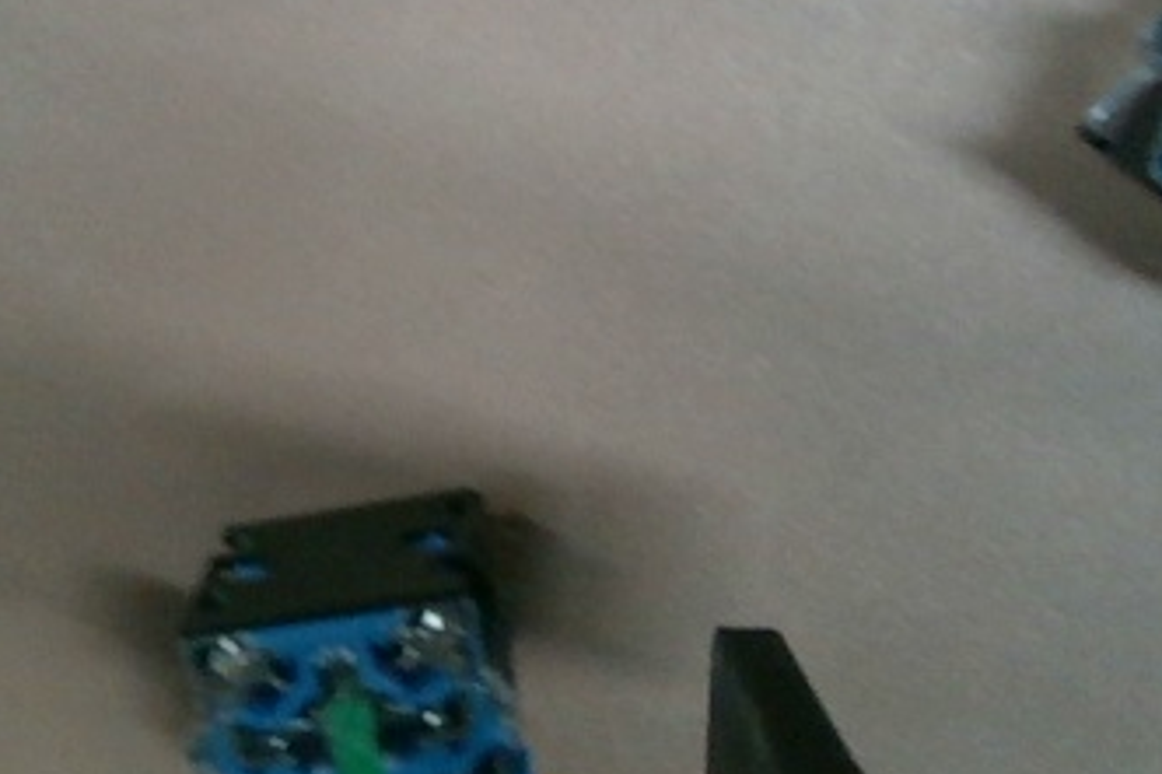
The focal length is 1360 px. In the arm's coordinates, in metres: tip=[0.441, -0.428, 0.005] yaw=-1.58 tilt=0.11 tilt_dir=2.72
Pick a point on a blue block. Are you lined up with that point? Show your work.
Blue block: pixel (348, 702)
Spot straight below the gripper: (314, 706)
Offset right in the picture ~ 0.006 m
Offset up in the picture ~ 0.011 m
Picture right, in the arm's axes = (cos(yaw), sin(yaw)) = (cos(-1.58), sin(-1.58)) = (-0.009, -1.000)
Picture up, in the arm's axes = (-sin(yaw), cos(yaw)) = (1.000, -0.009)
Move = offset right * picture right + offset up * picture up = 0.006 * (-0.009, -1.000) + 0.011 * (1.000, -0.009) = (0.011, -0.006) m
Target = tip + move = (0.441, -0.428) + (0.011, -0.006) = (0.452, -0.434) m
Length of the move = sqrt(0.011**2 + (-0.006)**2) = 0.013 m
Lined up (within 0.02 m)? 0.013 < 0.02, so yes
